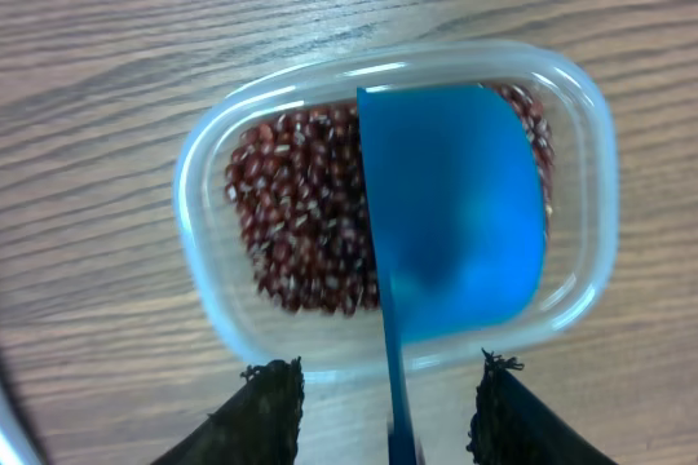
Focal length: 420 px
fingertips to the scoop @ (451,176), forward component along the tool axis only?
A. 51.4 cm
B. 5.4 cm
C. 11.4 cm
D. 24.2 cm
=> B
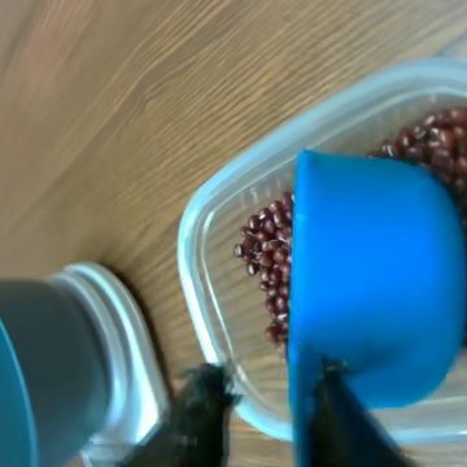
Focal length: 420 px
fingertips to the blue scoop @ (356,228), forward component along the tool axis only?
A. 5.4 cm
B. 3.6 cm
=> B
